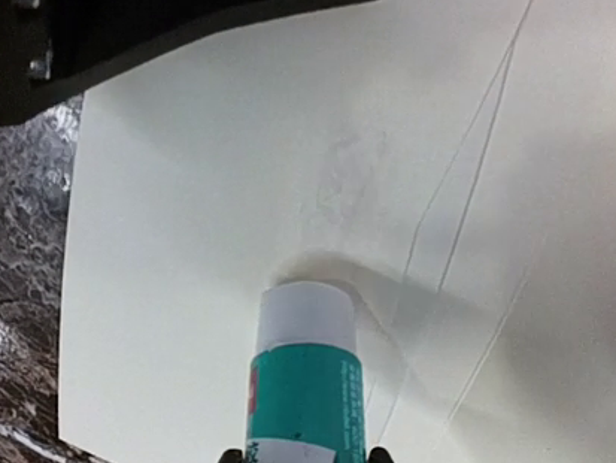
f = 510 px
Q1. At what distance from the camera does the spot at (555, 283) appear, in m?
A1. Approx. 0.11 meters.

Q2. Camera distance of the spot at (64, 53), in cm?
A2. Approx. 8 centimeters.

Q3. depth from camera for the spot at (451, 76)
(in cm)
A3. Approx. 10 centimeters.

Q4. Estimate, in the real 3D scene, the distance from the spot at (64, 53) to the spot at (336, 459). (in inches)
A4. Approx. 3 inches.

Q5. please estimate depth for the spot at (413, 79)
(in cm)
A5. Approx. 10 centimeters.

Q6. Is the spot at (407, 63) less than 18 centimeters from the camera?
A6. Yep.

